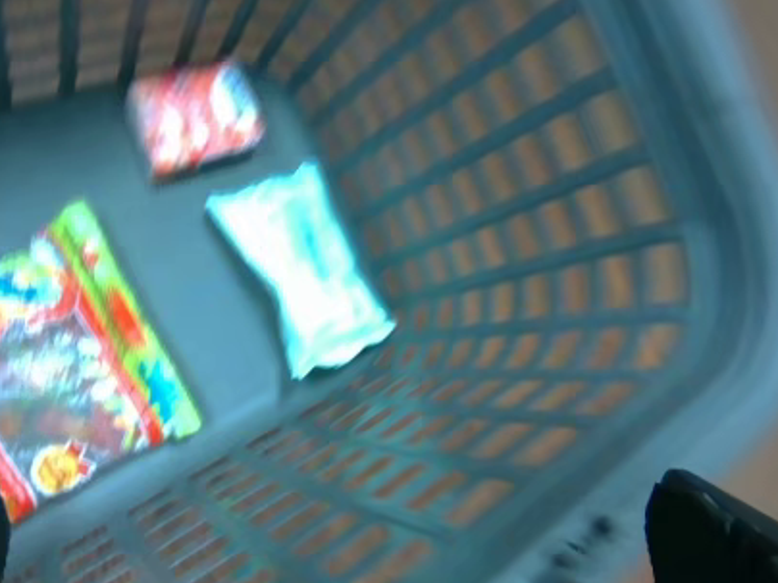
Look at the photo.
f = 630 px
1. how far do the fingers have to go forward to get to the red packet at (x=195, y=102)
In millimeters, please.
324mm
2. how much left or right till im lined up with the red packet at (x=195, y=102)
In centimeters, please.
8.4cm left
